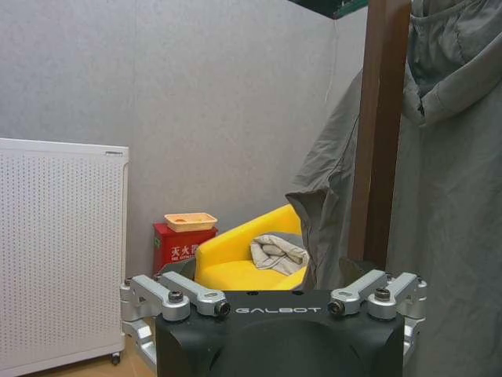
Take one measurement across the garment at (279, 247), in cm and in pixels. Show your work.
True size ~ 23.3 cm
Edges: (279, 232), (279, 272)
Apparent size = 272 - 232 = 40 px
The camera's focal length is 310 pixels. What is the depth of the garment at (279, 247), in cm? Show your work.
Depth = focal length * true size / apparent size = 310 * 23.3 / 40 = 180.6 cm
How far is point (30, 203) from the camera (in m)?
1.214
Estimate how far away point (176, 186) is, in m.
1.921
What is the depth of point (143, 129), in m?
1.773
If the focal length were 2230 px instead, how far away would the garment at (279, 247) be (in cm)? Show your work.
Depth = focal length * true size / apparent size = 2230 * 23.3 / 40 = 1299.0 cm
